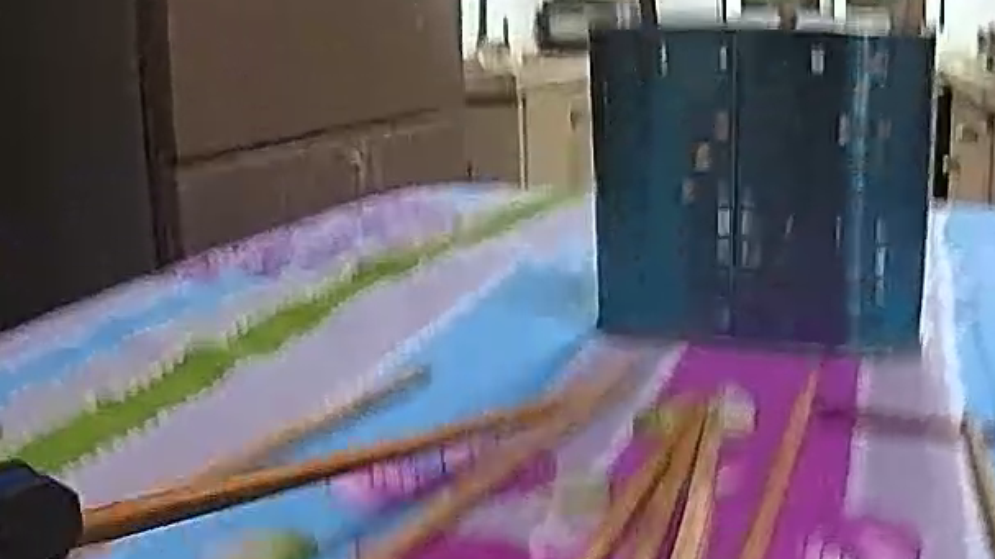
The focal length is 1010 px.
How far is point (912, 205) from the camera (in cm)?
40.6
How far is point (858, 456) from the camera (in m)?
0.323
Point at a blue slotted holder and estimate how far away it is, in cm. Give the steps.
Pixel: (759, 159)
Opposite edges: (597, 184), (928, 188)
Span in the image = √((928 - 597)² + (188 - 184)²) = 331 px
Real span ≈ 14.2 cm
Distance from the camera = focal length · real span / span in the image = 1010 · 14.2 / 331 = 43.3 cm
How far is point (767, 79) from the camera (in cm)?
39.1
